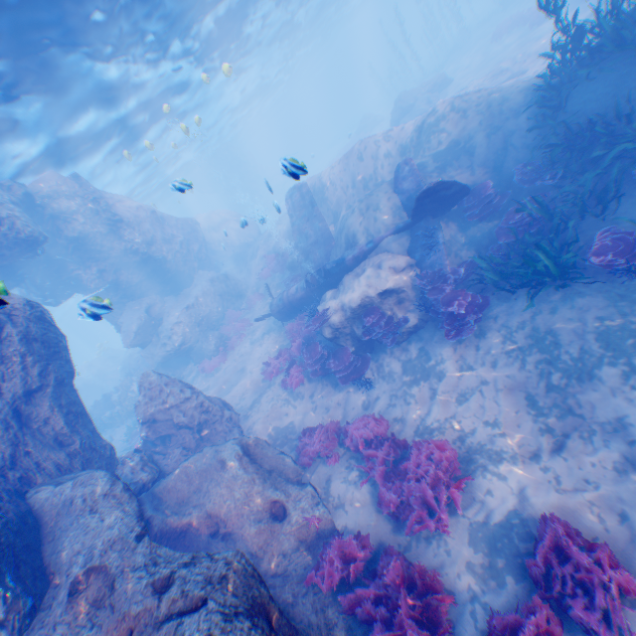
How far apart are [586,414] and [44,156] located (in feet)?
74.3

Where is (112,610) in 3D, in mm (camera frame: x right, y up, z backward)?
(-2879, -4105, -4461)

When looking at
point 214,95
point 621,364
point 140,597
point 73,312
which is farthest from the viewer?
point 73,312

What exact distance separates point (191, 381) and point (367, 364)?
42.5 ft

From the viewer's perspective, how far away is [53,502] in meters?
6.27

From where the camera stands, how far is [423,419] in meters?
8.70

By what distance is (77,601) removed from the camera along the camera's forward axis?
4.73 metres

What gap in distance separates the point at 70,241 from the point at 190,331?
7850 millimetres

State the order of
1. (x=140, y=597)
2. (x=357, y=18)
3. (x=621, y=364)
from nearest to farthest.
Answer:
(x=140, y=597) < (x=621, y=364) < (x=357, y=18)

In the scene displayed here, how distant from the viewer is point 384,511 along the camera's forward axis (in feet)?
22.2

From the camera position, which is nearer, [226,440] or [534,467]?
[534,467]

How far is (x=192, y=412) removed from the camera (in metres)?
11.5

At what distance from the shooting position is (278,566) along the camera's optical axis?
21.4 feet

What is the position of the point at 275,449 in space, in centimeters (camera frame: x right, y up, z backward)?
(-130, -406, -980)

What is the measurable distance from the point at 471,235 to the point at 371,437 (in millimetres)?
7299

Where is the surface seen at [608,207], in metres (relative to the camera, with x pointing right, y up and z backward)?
(7.08, 2.70, -7.74)

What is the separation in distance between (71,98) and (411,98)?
2456cm

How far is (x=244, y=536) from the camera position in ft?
23.5

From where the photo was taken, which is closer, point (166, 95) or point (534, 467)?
point (534, 467)

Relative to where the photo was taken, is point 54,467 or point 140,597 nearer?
point 140,597

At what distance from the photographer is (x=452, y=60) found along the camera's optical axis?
3503 centimetres

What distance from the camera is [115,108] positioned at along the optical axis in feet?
55.7

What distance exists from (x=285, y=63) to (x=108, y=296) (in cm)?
3972
